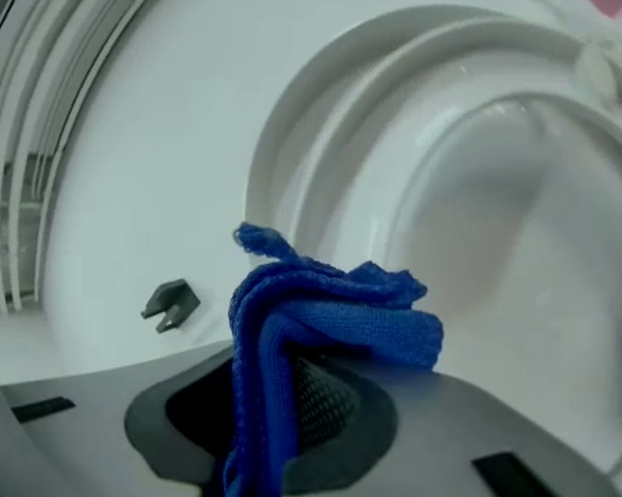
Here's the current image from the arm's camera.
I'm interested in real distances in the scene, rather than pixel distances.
Input: So how far is the point at 201,334 from the point at 279,46? No need to be exact. Answer in a sentence.
Output: The estimated distance from the point at 279,46 to the point at 201,334 is 96 centimetres.
Input: Could you estimate how far the point at 437,285 is from the camera? No need to be exact. Answer in a sentence.
Output: The depth of the point at 437,285 is 17 centimetres.
Input: Guess how far the point at 201,334 is from the lens. No need to be exact. Answer in a sentence.
Output: From the lens, the point at 201,334 is about 60 centimetres away.
